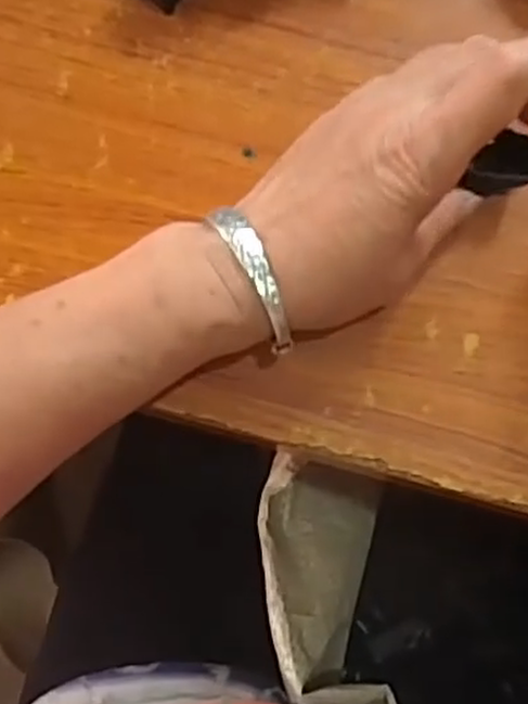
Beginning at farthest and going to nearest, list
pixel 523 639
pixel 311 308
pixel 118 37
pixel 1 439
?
pixel 523 639 → pixel 118 37 → pixel 311 308 → pixel 1 439

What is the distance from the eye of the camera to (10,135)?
37.6cm

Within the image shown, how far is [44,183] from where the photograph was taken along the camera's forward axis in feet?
1.218

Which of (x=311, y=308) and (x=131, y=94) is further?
(x=131, y=94)

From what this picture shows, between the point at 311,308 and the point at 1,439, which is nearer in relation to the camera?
the point at 1,439

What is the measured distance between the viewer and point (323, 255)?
30.1 centimetres

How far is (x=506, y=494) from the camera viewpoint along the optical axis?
0.339 meters

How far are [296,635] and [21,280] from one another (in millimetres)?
222

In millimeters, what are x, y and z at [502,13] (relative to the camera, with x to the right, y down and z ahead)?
(109, -152, 393)

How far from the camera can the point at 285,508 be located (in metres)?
0.440

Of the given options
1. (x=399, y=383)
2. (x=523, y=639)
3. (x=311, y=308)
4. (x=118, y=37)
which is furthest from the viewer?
(x=523, y=639)

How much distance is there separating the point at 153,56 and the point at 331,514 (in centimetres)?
25.6

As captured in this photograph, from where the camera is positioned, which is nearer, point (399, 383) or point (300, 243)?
point (300, 243)

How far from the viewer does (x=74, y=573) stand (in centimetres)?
47.5

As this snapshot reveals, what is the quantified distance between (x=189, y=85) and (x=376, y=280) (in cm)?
13.9

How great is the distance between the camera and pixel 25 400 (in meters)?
0.280

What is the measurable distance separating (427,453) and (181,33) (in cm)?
22.0

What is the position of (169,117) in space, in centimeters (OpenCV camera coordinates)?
(-4.2, -10.3, 37.8)

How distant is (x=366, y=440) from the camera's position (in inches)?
13.50

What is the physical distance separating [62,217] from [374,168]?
14.6 centimetres

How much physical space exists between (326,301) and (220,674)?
22.3cm

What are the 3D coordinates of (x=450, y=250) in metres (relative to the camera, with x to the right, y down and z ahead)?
(0.082, -0.043, 0.363)

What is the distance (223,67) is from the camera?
1.263 ft
